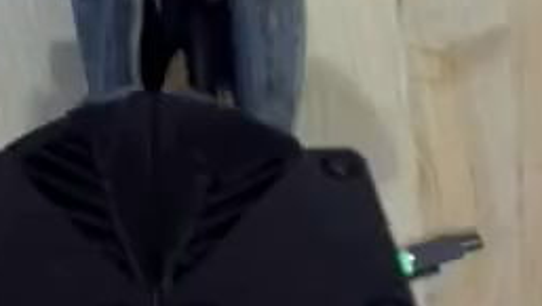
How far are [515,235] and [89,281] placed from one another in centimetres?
29.0

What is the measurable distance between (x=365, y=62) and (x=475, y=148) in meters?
0.066

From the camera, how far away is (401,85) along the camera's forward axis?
0.345 metres

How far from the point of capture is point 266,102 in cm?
22.8

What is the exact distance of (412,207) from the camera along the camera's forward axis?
0.367m

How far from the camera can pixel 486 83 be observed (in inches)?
13.88

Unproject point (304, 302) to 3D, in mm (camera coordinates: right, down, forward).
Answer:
(5, 23, 129)

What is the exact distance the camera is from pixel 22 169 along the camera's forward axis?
0.512 feet

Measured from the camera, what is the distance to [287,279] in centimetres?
13.2

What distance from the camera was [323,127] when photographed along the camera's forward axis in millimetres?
344

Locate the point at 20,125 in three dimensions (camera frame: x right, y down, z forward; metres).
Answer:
(-0.105, -0.011, 0.316)

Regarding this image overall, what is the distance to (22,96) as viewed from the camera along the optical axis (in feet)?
1.020

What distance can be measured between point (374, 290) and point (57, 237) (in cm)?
5.5

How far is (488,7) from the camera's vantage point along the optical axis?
0.340m

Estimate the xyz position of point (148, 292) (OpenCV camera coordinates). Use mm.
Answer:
(-20, 23, 129)
